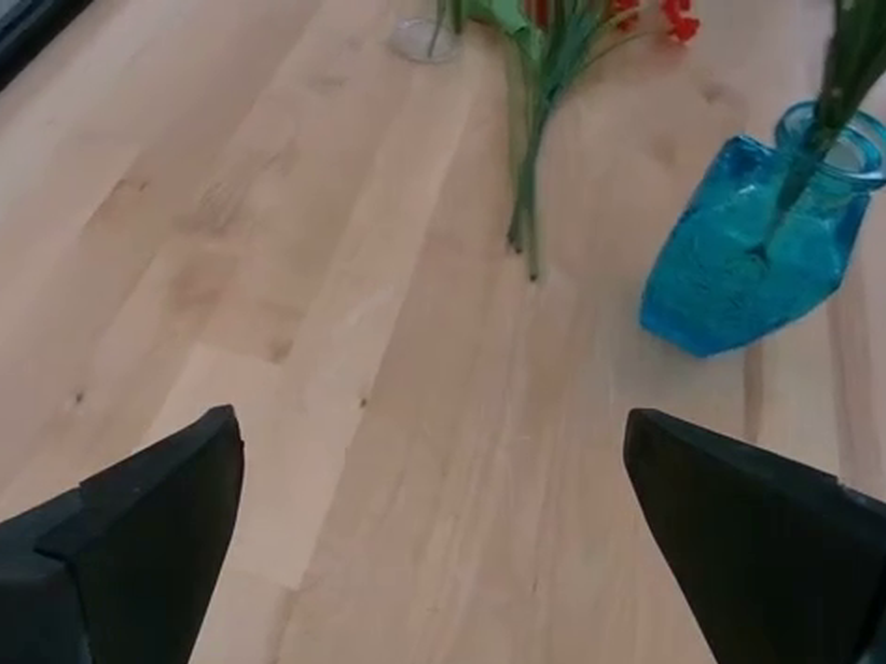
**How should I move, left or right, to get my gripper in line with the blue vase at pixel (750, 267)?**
Right.

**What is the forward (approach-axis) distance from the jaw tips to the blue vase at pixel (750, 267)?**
169 mm.

